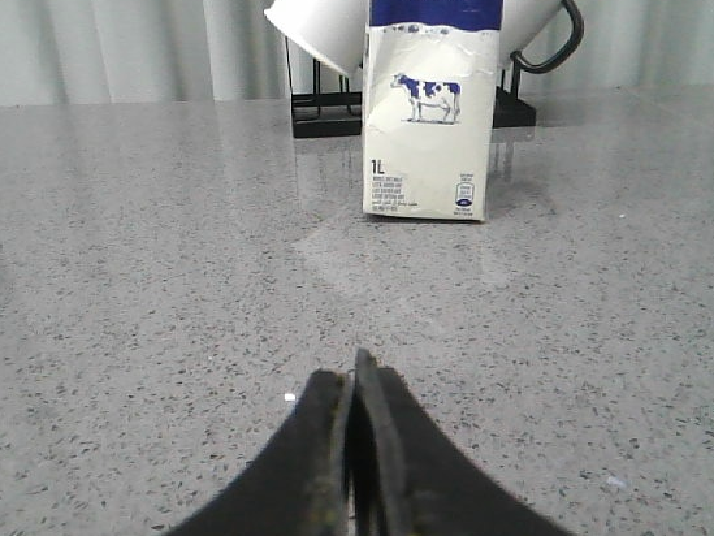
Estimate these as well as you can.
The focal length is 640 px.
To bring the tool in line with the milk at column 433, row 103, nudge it right.
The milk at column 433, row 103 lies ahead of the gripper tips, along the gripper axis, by 0.265 m.
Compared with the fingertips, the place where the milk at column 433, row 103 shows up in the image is higher.
